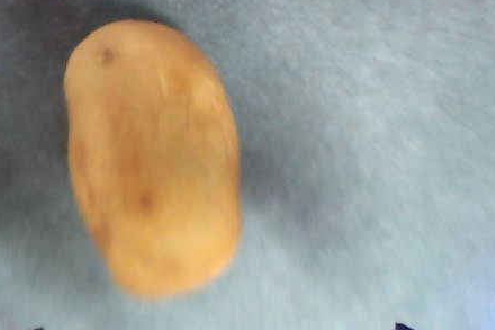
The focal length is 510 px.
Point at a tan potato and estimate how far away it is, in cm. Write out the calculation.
Pixel: (152, 127)
Opposite edges: (145, 21), (162, 296)
Size in the image = sqrt((162 - 145)**2 + (296 - 21)**2) = 276 px
Real size ~ 9.3 cm
Distance from the camera = focal length * real size / size in the image = 510 * 9.3 / 276 = 17.2 cm
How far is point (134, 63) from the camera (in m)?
0.165
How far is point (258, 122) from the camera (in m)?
0.211
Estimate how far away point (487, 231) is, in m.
0.217
